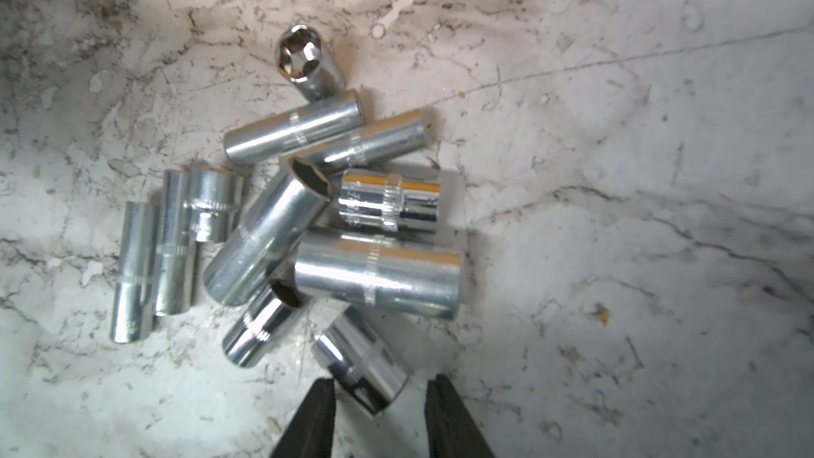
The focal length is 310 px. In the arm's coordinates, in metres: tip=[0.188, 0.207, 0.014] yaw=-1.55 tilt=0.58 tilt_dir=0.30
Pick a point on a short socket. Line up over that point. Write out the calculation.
Short socket: at (362, 371)
Going straight down, the gripper lands at: (382, 400)
Gap right in the image ≈ -0.006 m
Gap up in the image ≈ 0.009 m
Image right, in the arm's axes = (cos(yaw), sin(yaw)) = (cos(-1.55), sin(-1.55)) = (0.021, -1.000)
Image up, in the arm's axes = (-sin(yaw), cos(yaw)) = (1.000, 0.021)
Move = gap right × image right + gap up × image up = -0.006 × (0.021, -1.000) + 0.009 × (1.000, 0.021) = (0.009, 0.006) m
Goal = tip + move = (0.188, 0.207) + (0.009, 0.006) = (0.197, 0.213) m
Length of the move = √(0.009² + 0.006²) = 0.011 m
Already lined up (within 0.02 m)? 0.011 < 0.02, so yes
